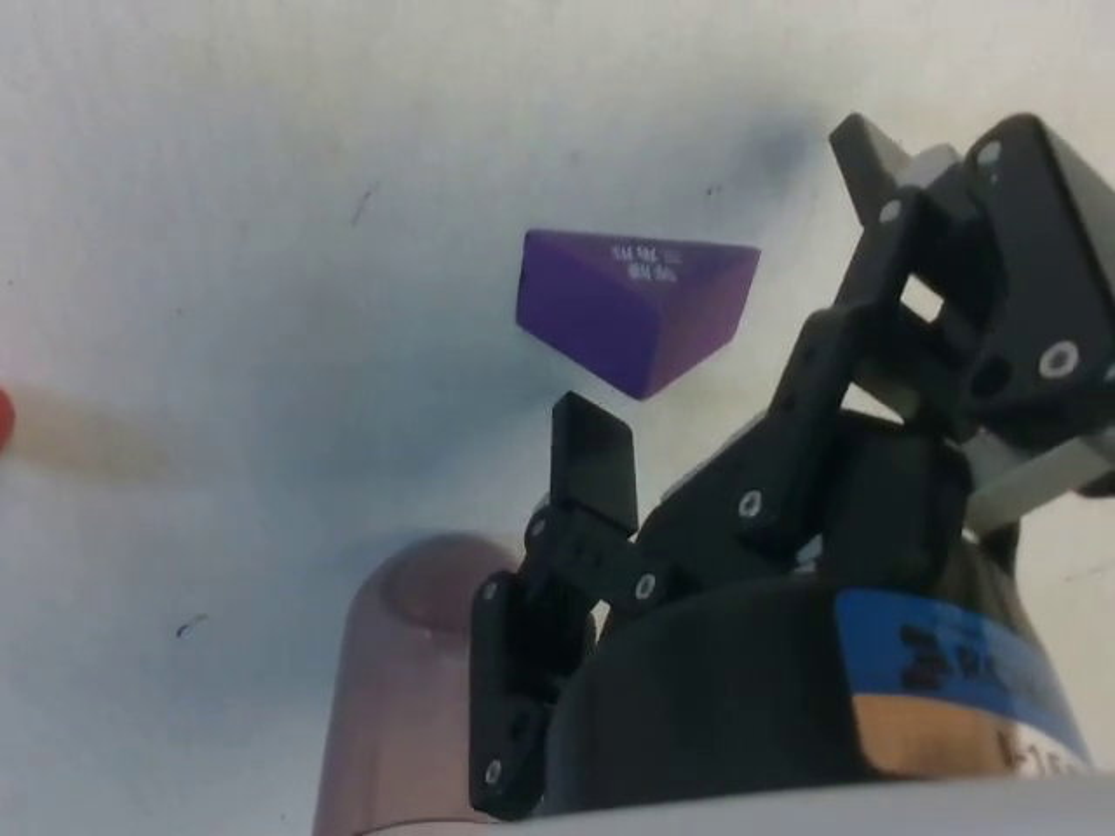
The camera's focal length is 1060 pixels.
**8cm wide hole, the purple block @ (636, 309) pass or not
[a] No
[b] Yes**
b

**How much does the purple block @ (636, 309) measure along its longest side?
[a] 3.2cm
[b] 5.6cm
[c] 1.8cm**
b

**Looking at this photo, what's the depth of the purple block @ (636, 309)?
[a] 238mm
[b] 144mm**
a

